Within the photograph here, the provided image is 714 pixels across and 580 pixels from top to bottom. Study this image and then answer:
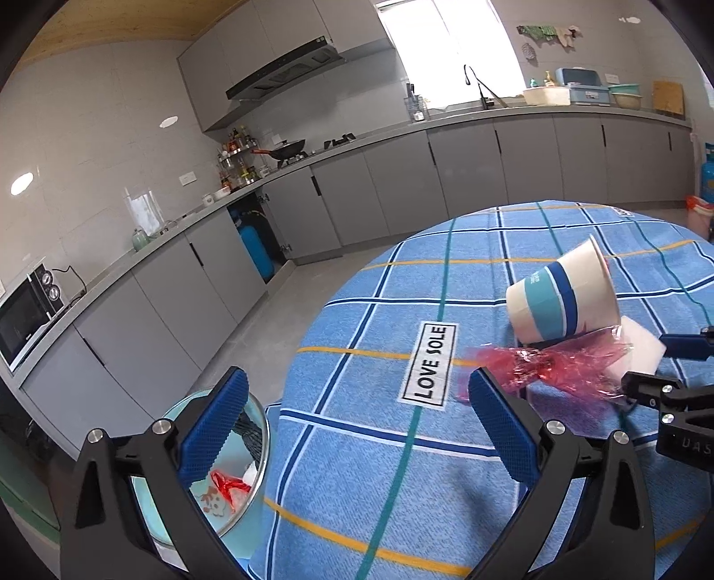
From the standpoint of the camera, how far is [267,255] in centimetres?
204.8

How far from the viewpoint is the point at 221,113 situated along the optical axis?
1.79 meters

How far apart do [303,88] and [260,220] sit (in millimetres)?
1239

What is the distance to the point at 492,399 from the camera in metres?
0.09

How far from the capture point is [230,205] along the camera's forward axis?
69.99 inches

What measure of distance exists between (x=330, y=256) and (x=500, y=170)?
1396 mm

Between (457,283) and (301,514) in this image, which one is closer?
(301,514)

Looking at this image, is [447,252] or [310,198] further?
[310,198]

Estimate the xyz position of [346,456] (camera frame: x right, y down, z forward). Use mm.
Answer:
(-8, 112, 165)

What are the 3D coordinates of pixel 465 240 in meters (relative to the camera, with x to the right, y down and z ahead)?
(0.153, -0.075, 0.366)

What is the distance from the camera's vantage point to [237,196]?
65.16 inches

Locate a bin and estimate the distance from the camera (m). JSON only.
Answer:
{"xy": [257, 482], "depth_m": 0.177}

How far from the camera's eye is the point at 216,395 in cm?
8.2

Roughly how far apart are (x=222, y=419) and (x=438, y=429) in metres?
0.14

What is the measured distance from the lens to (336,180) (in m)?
1.75

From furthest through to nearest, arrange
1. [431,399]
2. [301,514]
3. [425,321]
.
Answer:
[425,321] > [431,399] > [301,514]

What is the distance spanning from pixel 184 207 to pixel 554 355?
7.667 ft

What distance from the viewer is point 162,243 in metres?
1.10
